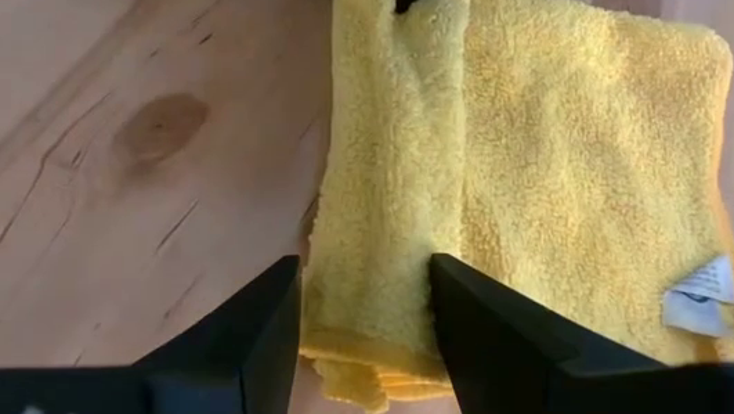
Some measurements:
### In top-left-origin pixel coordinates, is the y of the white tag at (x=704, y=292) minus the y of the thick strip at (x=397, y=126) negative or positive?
positive

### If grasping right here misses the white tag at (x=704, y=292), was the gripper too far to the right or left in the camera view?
left

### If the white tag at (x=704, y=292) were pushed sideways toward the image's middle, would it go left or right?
left

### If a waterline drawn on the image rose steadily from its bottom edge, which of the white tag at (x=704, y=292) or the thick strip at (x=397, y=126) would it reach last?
the thick strip

